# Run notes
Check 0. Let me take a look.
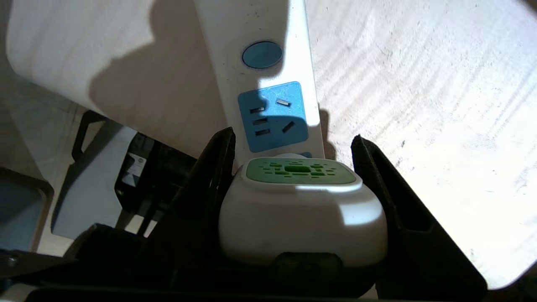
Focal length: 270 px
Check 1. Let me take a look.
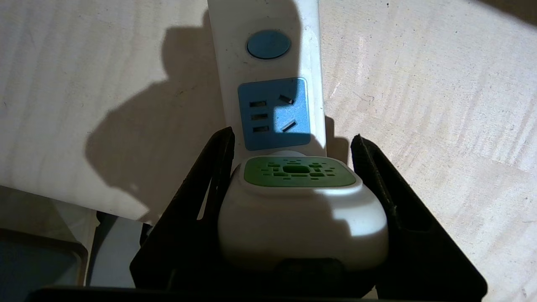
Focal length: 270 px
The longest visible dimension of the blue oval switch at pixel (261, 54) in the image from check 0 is 0.021 metres.
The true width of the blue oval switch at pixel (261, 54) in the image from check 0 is 0.013 metres.
